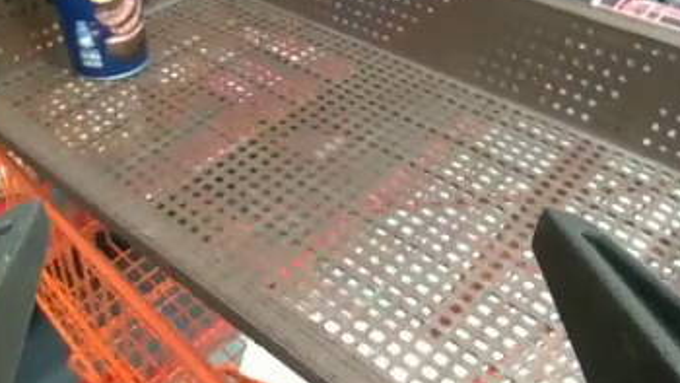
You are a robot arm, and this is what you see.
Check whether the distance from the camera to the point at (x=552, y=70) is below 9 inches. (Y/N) N
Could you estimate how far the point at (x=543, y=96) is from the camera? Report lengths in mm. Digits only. 508
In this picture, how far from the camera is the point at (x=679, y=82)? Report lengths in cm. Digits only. 44.9
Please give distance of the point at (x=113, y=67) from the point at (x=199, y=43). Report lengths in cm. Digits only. 8.4
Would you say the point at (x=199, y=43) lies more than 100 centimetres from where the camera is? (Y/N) N
